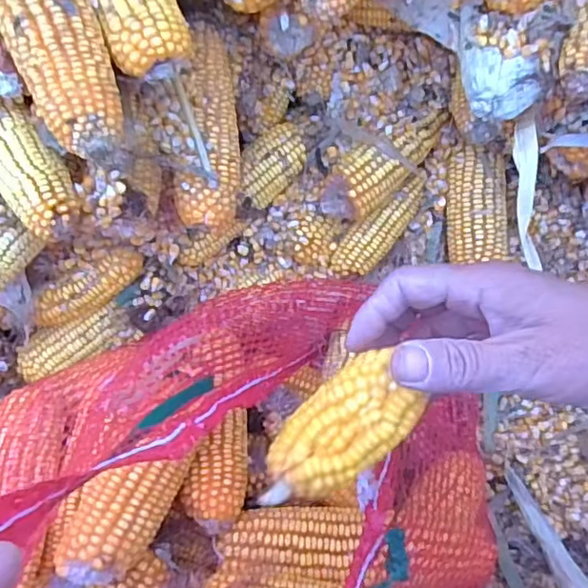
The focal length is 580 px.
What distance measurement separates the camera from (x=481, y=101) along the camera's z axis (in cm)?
39.9

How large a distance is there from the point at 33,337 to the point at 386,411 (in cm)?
34.7

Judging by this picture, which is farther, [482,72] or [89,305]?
[89,305]

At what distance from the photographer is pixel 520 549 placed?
0.508 metres

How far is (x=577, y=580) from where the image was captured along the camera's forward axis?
1.544 feet

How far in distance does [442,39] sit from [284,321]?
25.9 cm

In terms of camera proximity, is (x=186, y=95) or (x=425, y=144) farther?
(x=425, y=144)

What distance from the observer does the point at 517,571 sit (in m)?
0.501

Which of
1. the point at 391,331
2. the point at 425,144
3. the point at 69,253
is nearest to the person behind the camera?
the point at 391,331

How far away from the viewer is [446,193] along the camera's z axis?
52.2 centimetres

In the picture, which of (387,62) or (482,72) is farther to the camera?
(387,62)

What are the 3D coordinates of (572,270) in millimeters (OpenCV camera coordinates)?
(245, -21, 513)

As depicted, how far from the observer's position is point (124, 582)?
374 millimetres

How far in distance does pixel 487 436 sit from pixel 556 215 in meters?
0.206

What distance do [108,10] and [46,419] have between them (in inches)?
10.63

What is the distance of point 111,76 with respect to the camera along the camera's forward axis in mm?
327

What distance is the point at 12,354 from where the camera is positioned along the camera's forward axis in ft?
1.669

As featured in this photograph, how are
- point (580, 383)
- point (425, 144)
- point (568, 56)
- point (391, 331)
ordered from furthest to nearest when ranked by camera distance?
point (425, 144)
point (568, 56)
point (391, 331)
point (580, 383)

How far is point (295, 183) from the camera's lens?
0.506 metres

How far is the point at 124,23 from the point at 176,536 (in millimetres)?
343

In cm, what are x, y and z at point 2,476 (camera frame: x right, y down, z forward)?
(-18.9, 11.9, 37.8)

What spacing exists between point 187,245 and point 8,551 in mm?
354

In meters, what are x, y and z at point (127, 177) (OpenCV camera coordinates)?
(-0.111, -0.078, 0.389)
